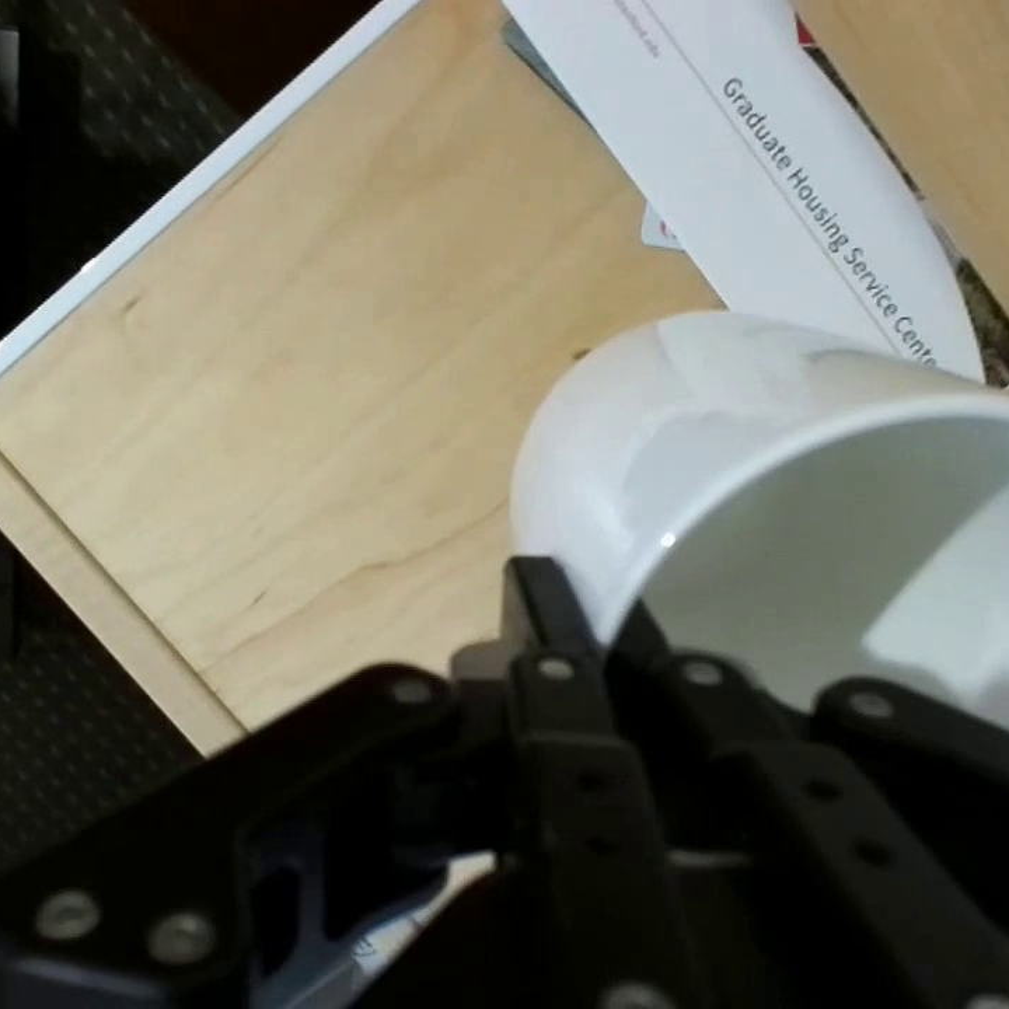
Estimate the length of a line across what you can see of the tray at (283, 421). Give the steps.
Actual size ≈ 24.9 cm
Edge pixels: (52, 586), (639, 196)
Apparent size = √((639 - 52)² + (586 - 196)²) = 705 px
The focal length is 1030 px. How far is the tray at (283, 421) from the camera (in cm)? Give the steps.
Depth = focal length × actual size / apparent size = 1030 × 24.9 / 705 = 36.4 cm
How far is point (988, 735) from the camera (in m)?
0.116
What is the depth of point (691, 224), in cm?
34.2
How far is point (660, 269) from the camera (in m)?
0.348
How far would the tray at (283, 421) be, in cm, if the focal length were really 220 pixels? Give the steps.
Depth = focal length × actual size / apparent size = 220 × 24.9 / 705 = 7.8 cm
